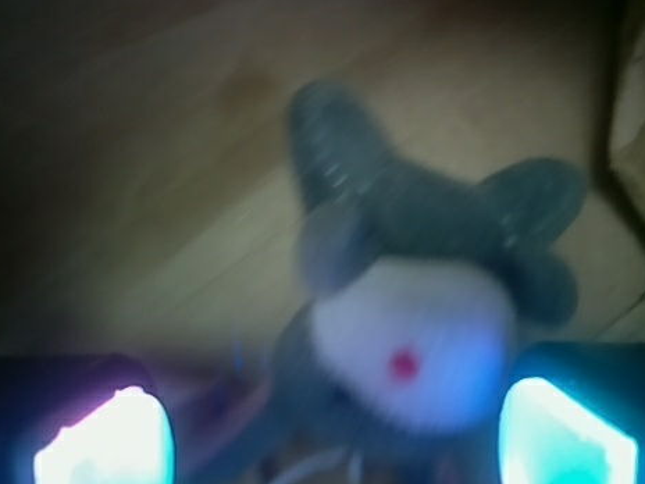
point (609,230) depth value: 101 millimeters
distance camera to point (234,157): 96 millimeters
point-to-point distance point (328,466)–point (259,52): 86 millimeters
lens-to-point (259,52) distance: 88 millimeters
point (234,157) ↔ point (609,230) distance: 85 millimeters
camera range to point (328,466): 96 millimeters
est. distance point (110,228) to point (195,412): 42 millimeters
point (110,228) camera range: 92 millimeters
